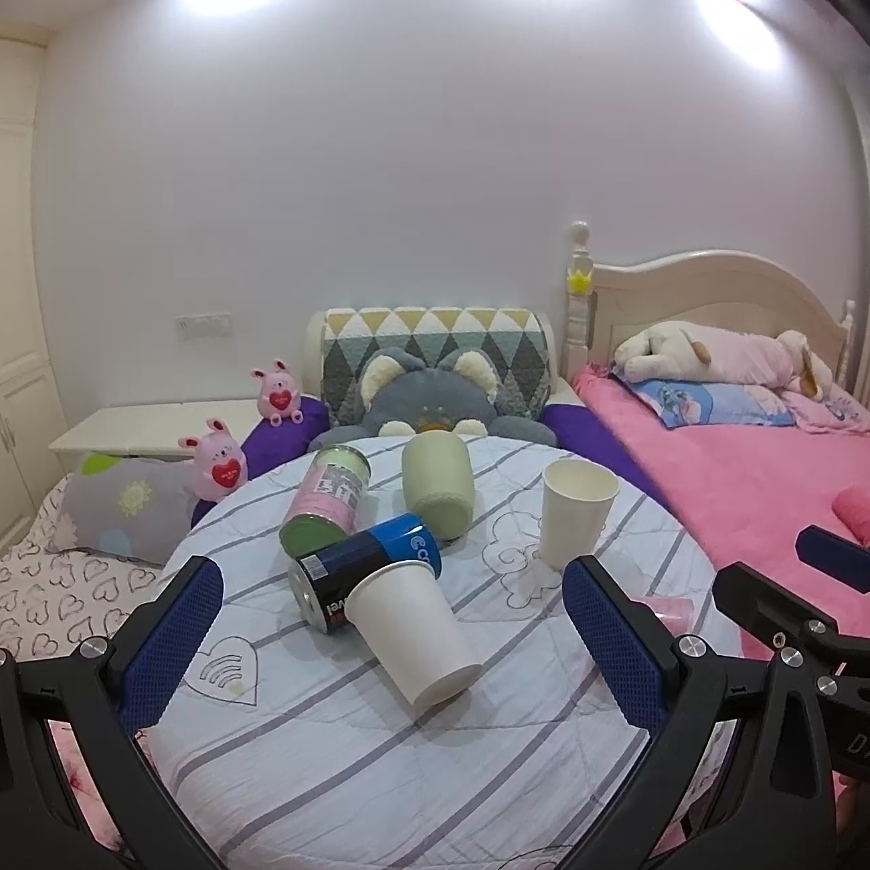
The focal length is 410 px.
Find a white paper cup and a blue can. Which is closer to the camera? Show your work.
White paper cup: at (400, 612), depth ≈ 24.4 cm
Blue can: at (322, 578), depth ≈ 27.4 cm
Compare the depths: 24.4 < 27.4
Closer: white paper cup
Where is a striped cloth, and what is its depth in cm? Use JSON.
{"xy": [296, 759], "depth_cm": 19.2}
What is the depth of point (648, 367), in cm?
100.3
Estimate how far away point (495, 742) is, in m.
0.200
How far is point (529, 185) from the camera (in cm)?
102.4
